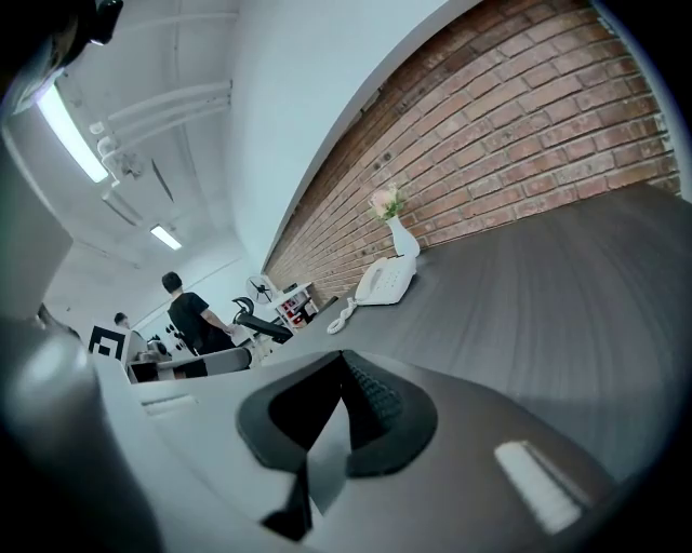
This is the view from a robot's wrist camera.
Q: Of the two, point (486,240) and point (267,183), which one is farther back?
A: point (267,183)
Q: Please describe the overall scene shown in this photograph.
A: The fisheye view shows a dark tabletop beside a brick wall, with a white telephone and a white vase of flowers standing on it. A dark gripper is visible in the foreground. In the background, people are present in a bright room with white walls and ceiling lights.
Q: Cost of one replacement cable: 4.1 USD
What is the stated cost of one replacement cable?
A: The stated cost of one replacement cable is 4.1 USD.
Q: Looking from the camera, how much further away is point (251,202) than point (416,233)?
A: 998 mm
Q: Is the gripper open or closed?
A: It appears partly open.
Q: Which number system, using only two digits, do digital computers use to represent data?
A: The binary system.
Q: Checking: how far is the telephone located at (385,282) from point (416,233)?
A: 362 mm
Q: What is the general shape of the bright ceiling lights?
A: The ceiling lights are long and rectangular.
